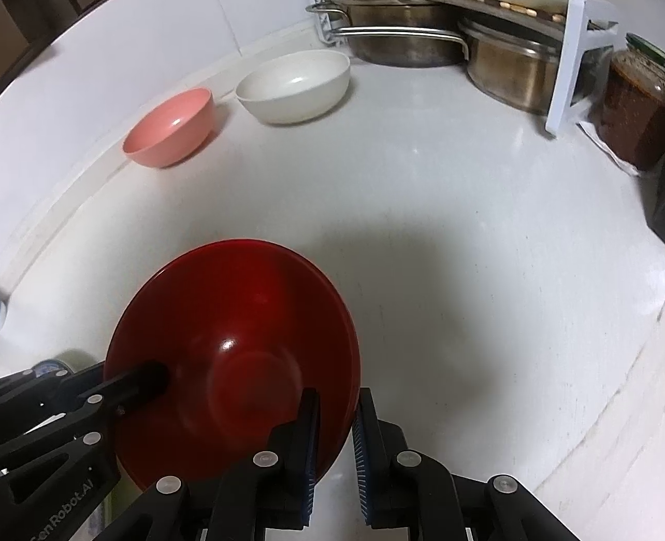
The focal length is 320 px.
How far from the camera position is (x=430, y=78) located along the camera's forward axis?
0.345 m

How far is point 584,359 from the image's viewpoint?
15.3 cm

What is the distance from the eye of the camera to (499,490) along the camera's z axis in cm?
5.5

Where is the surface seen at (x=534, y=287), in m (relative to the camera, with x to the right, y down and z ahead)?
(0.137, 0.007, 0.186)

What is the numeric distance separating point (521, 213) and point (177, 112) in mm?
419

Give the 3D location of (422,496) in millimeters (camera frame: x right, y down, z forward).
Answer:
(20, 50, 56)

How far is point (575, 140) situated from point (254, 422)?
39.3cm

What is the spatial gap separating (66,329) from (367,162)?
35.7 cm

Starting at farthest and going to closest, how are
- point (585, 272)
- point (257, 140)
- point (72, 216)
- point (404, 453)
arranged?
point (72, 216), point (257, 140), point (585, 272), point (404, 453)

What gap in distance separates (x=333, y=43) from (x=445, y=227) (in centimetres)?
43.2

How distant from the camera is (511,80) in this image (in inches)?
10.41

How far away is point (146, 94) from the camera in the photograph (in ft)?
1.178

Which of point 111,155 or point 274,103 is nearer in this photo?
point 274,103

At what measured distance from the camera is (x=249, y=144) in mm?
327

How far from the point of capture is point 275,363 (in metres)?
0.162

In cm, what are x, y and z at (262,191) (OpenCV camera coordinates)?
(-6.2, -7.3, 28.0)

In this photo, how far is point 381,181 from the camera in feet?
0.845

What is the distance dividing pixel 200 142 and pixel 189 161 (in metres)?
0.027

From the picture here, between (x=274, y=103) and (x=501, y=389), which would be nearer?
(x=501, y=389)

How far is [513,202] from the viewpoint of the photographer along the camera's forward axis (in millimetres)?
224

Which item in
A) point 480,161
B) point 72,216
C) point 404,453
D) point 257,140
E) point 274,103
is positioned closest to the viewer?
point 404,453

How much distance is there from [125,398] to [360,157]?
0.842 ft

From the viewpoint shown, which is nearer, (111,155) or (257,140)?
(257,140)
